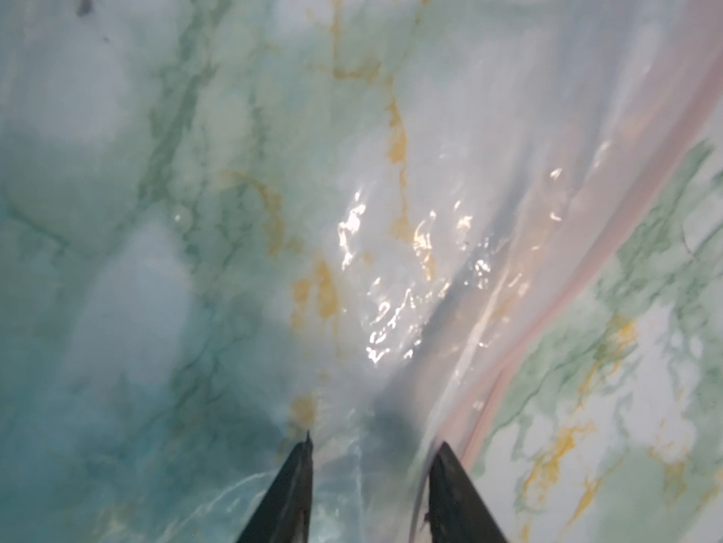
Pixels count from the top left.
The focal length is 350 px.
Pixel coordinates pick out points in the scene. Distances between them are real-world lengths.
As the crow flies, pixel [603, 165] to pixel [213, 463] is 0.129 m.
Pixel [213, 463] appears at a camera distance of 0.098 m.
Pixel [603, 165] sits 0.092 m from the camera.
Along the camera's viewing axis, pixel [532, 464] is 0.117 m out.
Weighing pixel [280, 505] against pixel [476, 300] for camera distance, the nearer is pixel [280, 505].
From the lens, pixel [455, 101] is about 0.082 m away.
